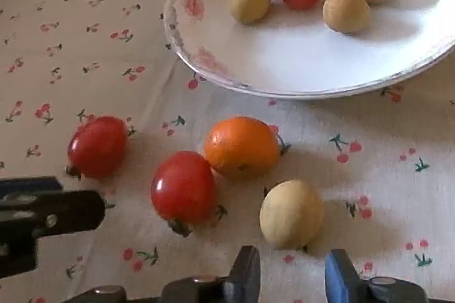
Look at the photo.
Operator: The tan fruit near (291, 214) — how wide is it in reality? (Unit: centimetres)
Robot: I'd estimate 2.8 centimetres.
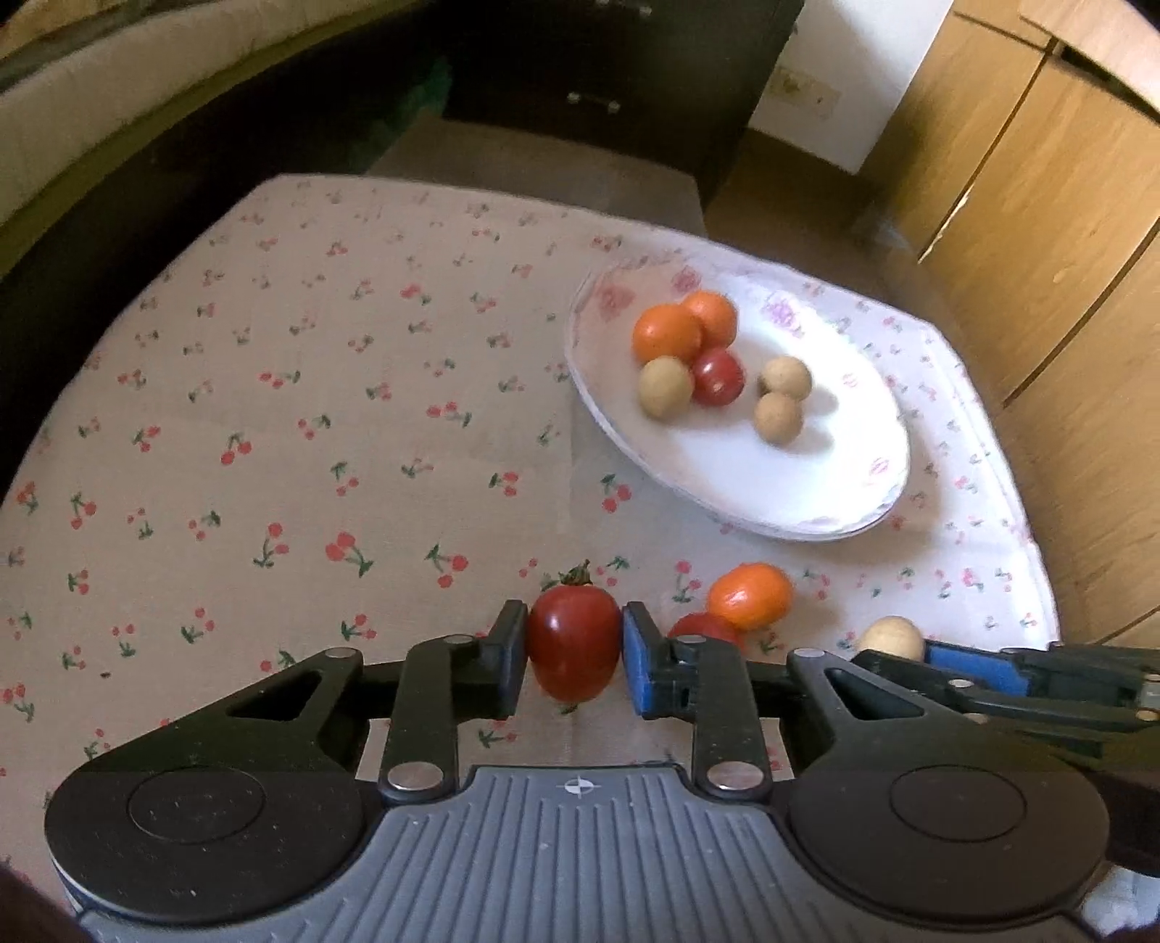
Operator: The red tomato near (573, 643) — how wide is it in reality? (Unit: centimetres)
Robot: I'd estimate 3.0 centimetres.
